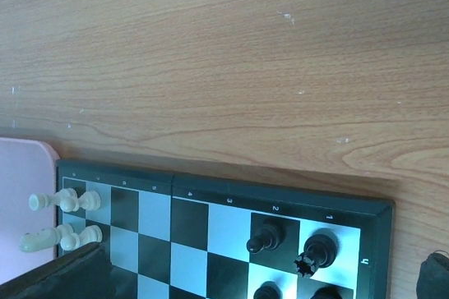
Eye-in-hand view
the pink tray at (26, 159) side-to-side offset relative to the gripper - Left: 25.1 cm.
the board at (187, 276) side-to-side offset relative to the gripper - Left: 5.5 cm.
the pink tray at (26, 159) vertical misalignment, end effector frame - Down: 7.8 cm.
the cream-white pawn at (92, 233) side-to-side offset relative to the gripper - Left: 14.1 cm.
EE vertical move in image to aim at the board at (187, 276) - Down.
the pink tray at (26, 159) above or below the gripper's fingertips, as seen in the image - Above.
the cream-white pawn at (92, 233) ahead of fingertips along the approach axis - 12.9 cm.
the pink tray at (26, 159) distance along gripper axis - 22.0 cm.
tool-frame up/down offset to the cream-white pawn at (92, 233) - Down: 9.8 cm.
